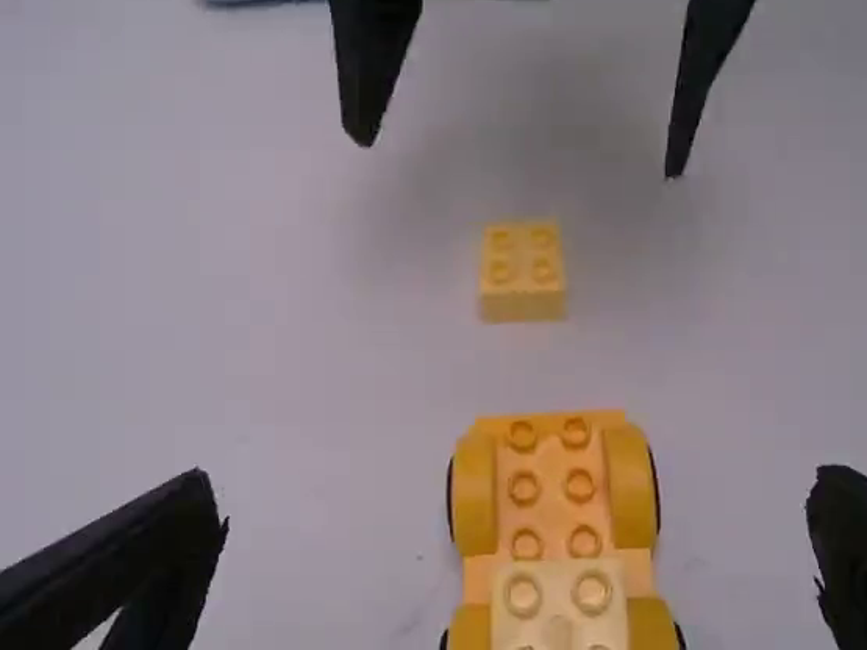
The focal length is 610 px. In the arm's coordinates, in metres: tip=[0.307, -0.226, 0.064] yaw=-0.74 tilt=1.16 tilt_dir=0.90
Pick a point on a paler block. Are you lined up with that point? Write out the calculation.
Paler block: pixel (558, 608)
Where the gripper would land if lowered straight down: (556, 599)
Gap right in the picture ≈ 0.001 m
Gap up in the picture ≈ -0.002 m
Picture right, in the arm's axes = (cos(yaw), sin(yaw)) = (cos(-0.74), sin(-0.74)) = (0.738, -0.674)
Picture up, in the arm's axes = (-sin(yaw), cos(yaw)) = (0.674, 0.738)
Move = gap right × picture right + gap up × picture up = 0.001 × (0.738, -0.674) + (-0.002) × (0.674, 0.738) = (-0.001, -0.002) m
Target = tip + move = (0.307, -0.226) + (-0.001, -0.002) = (0.306, -0.228) m
Length of the move = √((-0.001)² + (-0.002)²) = 0.002 m
Lined up (within 0.02 m)? 0.002 < 0.02, so yes
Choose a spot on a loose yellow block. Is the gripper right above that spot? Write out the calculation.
Loose yellow block: pixel (524, 274)
Where the gripper would land if lowered straight down: (556, 599)
Gap right in the picture ≈ -0.008 m
Gap up in the picture ≈ 0.114 m
Picture right, in the arm's axes = (cos(yaw), sin(yaw)) = (cos(-0.74), sin(-0.74)) = (0.738, -0.674)
Picture up, in the arm's axes = (-sin(yaw), cos(yaw)) = (0.674, 0.738)
Move = gap right × picture right + gap up × picture up = -0.008 × (0.738, -0.674) + 0.114 × (0.674, 0.738) = (0.071, 0.090) m
Target = tip + move = (0.307, -0.226) + (0.071, 0.090) = (0.378, -0.136) m
Length of the move = √(0.071² + 0.090²) = 0.115 m
Lined up (within 0.02 m)? 0.115 ≥ 0.02, so no
